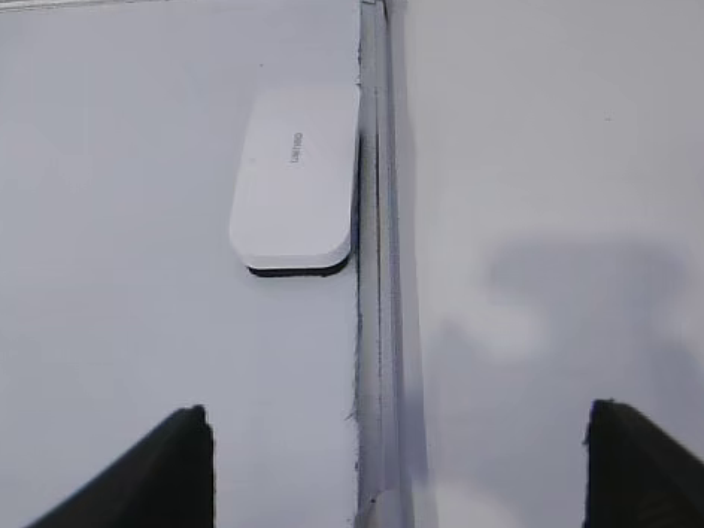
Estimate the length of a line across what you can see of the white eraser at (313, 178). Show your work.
Real size ≈ 6.1 cm
Edges: (239, 174), (354, 181)
Size in pixels = √((354 - 239)² + (181 - 174)²) = 115 px
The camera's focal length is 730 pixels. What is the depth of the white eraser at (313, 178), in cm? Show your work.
Distance = focal length × real size / size in pixels = 730 × 6.1 / 115 = 38.7 cm
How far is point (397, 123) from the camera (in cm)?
44.9
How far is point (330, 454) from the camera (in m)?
0.313
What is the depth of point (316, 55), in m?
0.484
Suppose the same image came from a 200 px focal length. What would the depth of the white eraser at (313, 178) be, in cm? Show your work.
Distance = focal length × real size / size in pixels = 200 × 6.1 / 115 = 10.6 cm
